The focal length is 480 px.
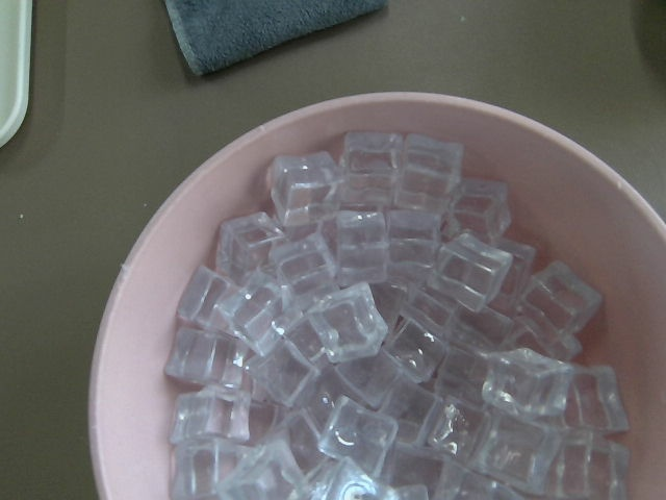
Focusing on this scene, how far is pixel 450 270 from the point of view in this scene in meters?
0.18

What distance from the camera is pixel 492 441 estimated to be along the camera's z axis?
0.18 metres

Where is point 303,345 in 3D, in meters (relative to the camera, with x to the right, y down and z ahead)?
(-0.013, 0.040, 0.198)

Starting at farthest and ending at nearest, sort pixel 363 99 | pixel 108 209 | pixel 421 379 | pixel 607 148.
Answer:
1. pixel 108 209
2. pixel 607 148
3. pixel 421 379
4. pixel 363 99

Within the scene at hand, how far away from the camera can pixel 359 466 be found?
190mm

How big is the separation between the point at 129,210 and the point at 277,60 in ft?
0.40

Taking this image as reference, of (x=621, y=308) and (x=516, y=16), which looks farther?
(x=516, y=16)

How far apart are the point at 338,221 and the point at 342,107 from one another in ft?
0.15

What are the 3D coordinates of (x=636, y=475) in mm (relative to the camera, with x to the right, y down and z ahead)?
(106, 80, 168)

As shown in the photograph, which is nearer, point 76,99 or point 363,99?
point 363,99

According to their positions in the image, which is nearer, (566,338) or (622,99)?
(566,338)

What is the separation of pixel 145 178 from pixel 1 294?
105 millimetres

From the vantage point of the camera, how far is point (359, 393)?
0.20 meters

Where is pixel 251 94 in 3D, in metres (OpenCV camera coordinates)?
(-0.048, -0.090, 0.281)

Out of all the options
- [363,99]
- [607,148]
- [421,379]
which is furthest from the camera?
[607,148]

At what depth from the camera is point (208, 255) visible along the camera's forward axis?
205mm

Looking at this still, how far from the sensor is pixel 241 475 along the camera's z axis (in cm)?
19.3

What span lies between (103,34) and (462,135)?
244 mm

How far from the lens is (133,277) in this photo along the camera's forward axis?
0.554 feet

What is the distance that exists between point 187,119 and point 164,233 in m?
0.13

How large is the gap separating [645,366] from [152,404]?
0.18 metres

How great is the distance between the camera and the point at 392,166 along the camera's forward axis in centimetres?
18.5

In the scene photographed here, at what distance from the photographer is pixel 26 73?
0.29 meters
